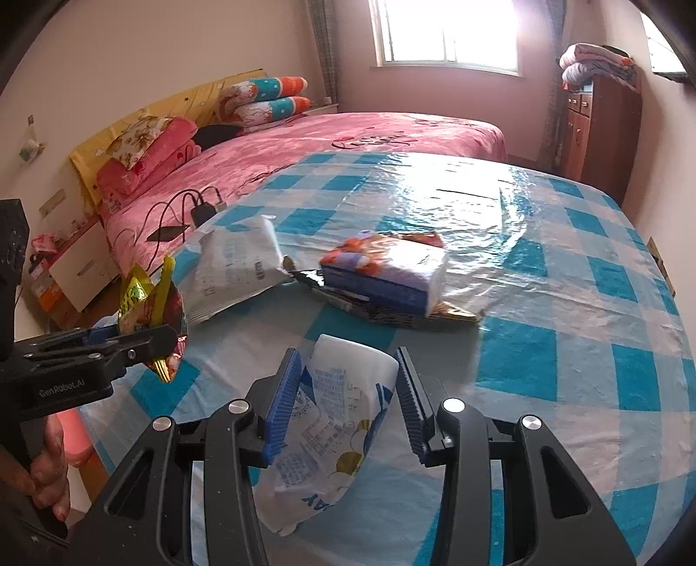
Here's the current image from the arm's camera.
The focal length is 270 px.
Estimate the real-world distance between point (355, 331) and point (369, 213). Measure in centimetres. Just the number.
15.7
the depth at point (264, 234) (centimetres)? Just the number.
24.5
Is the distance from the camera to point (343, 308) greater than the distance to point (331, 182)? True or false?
false
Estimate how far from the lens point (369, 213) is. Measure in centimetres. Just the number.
28.6
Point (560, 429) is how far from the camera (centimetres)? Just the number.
10.0
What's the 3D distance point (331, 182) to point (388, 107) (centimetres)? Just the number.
259.3
